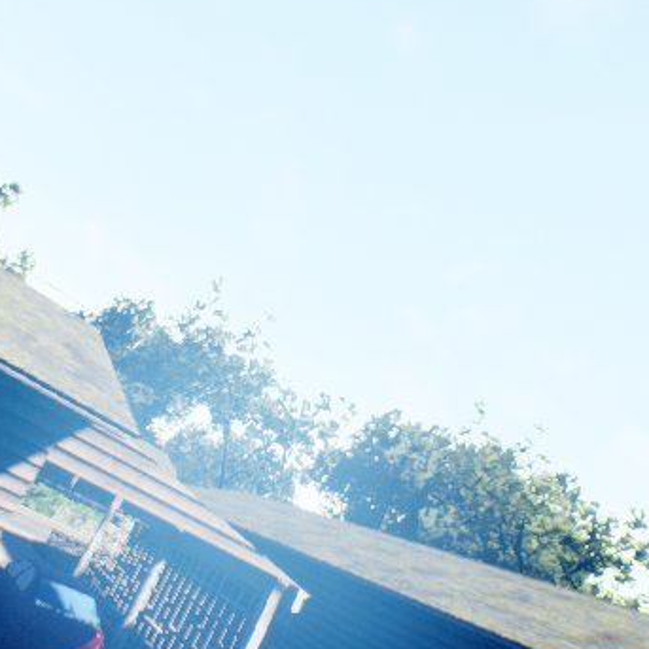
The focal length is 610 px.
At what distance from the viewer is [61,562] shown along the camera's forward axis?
21.7m

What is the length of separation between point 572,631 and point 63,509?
38.5 meters

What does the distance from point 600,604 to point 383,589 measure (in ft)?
19.8

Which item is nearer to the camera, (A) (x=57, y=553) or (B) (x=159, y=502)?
(B) (x=159, y=502)

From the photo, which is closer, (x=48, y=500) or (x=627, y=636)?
(x=627, y=636)

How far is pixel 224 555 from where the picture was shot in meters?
12.3

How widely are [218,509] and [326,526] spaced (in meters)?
3.80

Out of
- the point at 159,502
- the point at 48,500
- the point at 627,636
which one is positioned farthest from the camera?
the point at 48,500

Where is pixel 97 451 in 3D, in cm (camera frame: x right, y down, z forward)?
(-332, 188, 832)

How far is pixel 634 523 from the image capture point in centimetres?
6181

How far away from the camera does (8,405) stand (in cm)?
769

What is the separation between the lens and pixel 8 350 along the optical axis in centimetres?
698

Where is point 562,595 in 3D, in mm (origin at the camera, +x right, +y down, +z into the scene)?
(5749, 6715, 14788)

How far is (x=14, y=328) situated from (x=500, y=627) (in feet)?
29.9

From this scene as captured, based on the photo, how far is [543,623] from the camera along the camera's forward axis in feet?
36.1

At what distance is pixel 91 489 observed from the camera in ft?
190

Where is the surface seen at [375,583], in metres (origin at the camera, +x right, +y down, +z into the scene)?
(1.01, 5.38, 12.02)

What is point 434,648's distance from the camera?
38.3 feet

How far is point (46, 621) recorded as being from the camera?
10445 millimetres

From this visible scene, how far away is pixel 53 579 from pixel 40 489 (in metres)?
32.1

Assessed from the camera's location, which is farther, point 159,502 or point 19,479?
point 159,502

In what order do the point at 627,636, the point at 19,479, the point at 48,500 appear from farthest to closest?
the point at 48,500
the point at 627,636
the point at 19,479

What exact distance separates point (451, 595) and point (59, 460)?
8.34 meters
